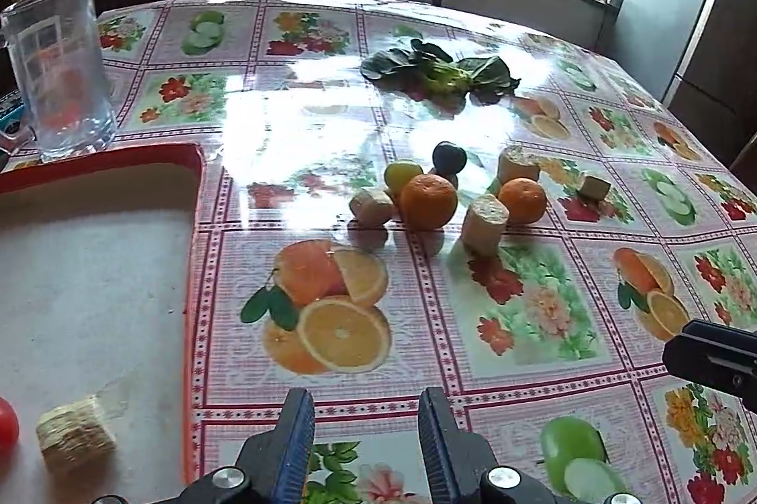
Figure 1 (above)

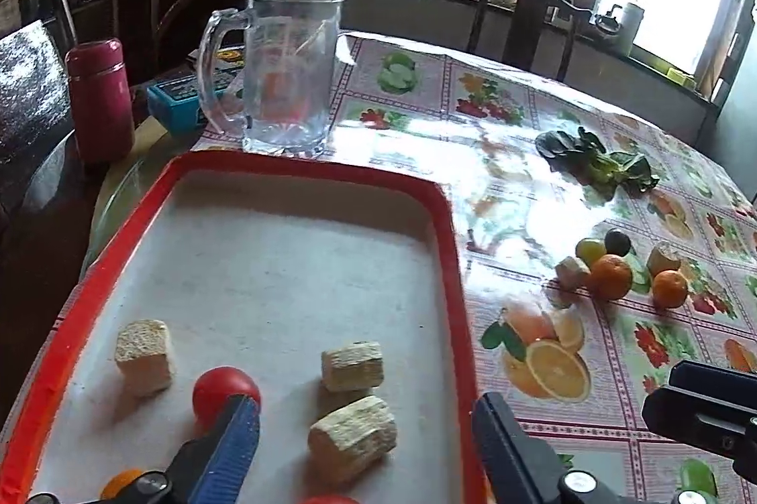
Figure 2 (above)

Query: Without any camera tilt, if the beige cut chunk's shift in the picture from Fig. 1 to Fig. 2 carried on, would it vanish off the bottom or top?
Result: Bottom
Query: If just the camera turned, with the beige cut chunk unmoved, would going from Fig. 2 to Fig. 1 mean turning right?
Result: No
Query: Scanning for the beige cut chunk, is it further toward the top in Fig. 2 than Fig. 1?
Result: No
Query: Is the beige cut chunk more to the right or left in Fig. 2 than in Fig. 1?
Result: Left
